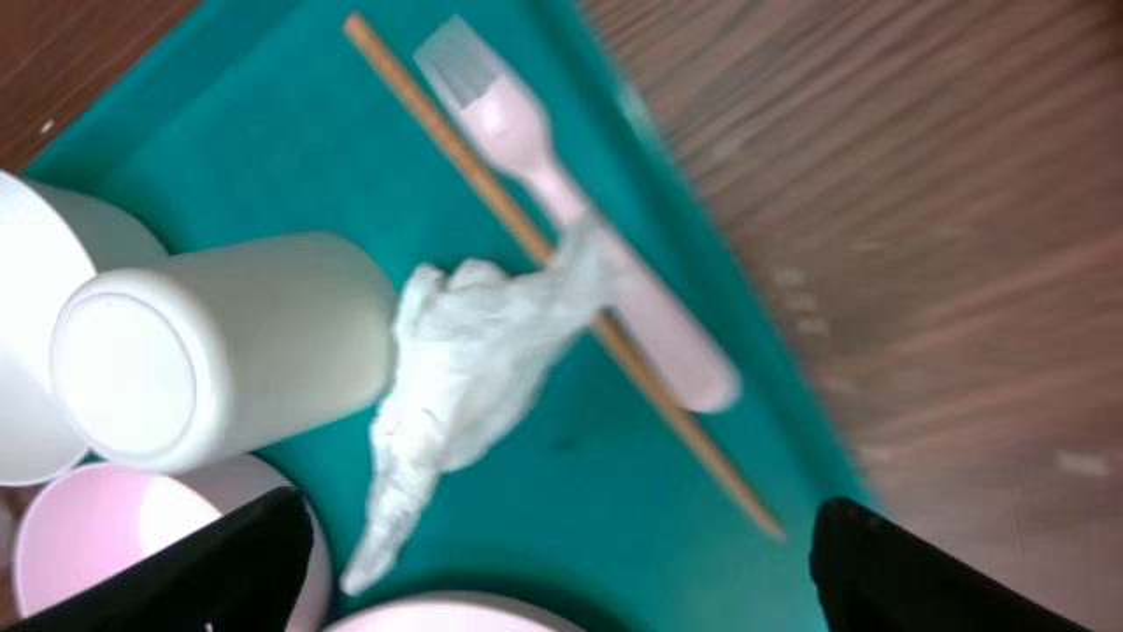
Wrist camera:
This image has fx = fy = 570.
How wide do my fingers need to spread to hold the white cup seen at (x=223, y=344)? 60 millimetres
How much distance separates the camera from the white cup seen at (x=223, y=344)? 148 millimetres
